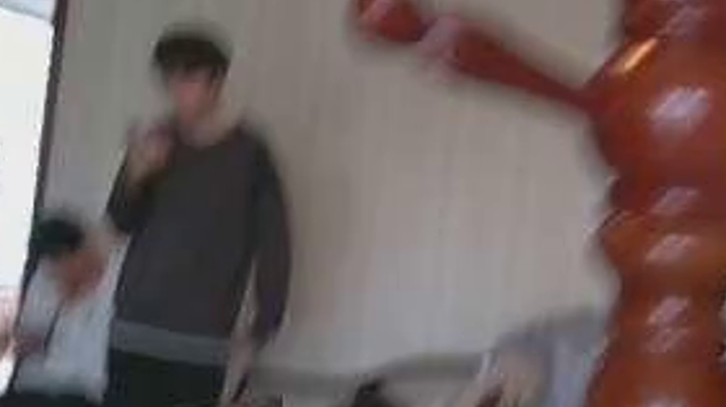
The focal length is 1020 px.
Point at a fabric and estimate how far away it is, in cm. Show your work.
Position in the image: (203, 224)
Edge pixels: (195, 145), (203, 360)
Span in the image = √((203 - 195)² + (360 - 145)²) = 215 px
Physical span ≈ 60.1 cm
Depth = focal length · physical span / span in the image = 1020 · 60.1 / 215 = 285.1 cm
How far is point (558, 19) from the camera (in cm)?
357.3
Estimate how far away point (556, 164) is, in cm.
354.6
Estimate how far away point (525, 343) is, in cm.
306.3
